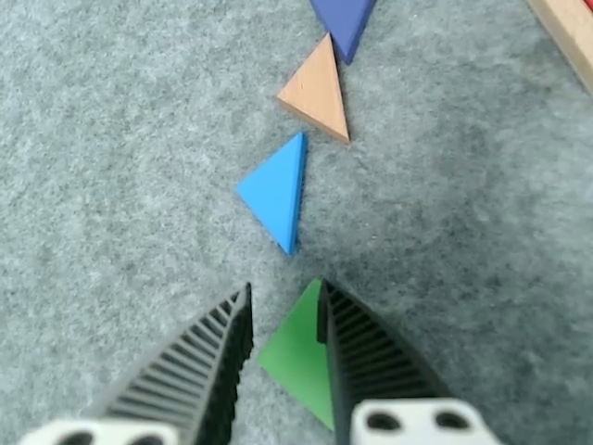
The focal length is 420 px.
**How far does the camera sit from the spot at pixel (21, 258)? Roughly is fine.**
About 8 inches.

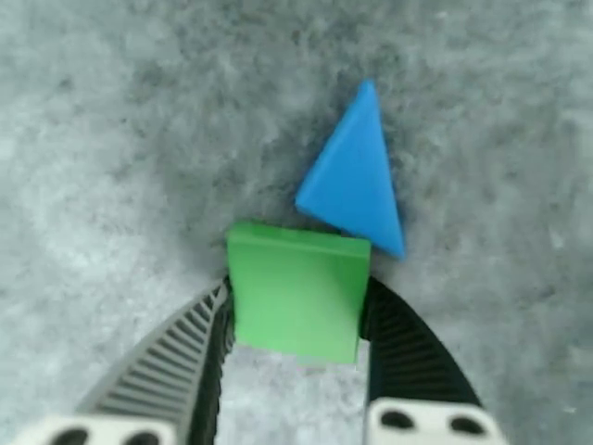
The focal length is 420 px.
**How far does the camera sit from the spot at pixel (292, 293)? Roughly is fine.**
About 5 inches.

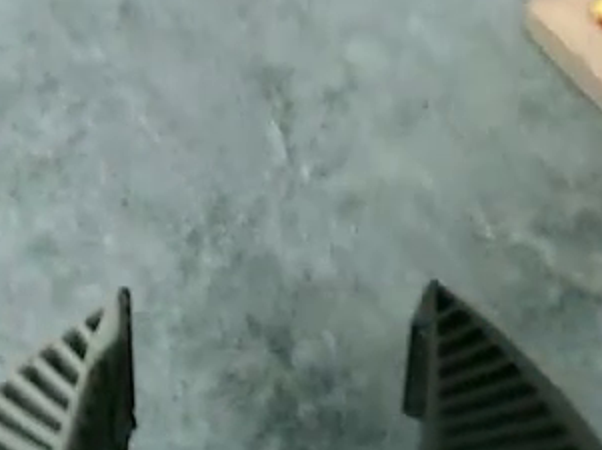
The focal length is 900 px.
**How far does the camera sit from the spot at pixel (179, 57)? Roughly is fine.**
About 9 inches.

